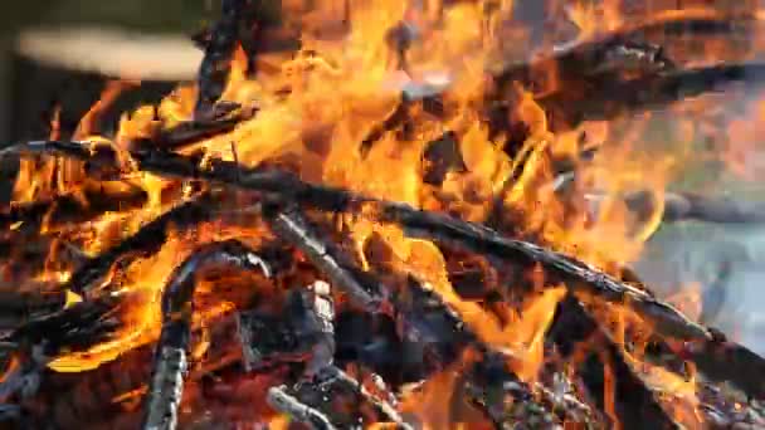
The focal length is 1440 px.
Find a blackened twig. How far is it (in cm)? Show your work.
Position in the image: (402, 218)
Edge pixels: (14, 147), (709, 333)
Size in pixels = √((709 - 14)² + (333 - 147)²) = 719 px
Real size ≈ 70.8 cm
Depth = focal length × real size / size in pixels = 1440 × 70.8 / 719 = 141.8 cm
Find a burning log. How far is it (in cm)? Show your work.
Position in the image: (140, 243)
Edge pixels: (66, 288), (210, 199)
Size in pixels = √((210 - 66)² + (288 - 199)²) = 169 px
Real size ≈ 17.3 cm
Depth = focal length × real size / size in pixels = 1440 × 17.3 / 169 = 147.4 cm
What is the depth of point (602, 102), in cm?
183.4
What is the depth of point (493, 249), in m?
1.406
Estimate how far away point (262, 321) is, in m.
1.369
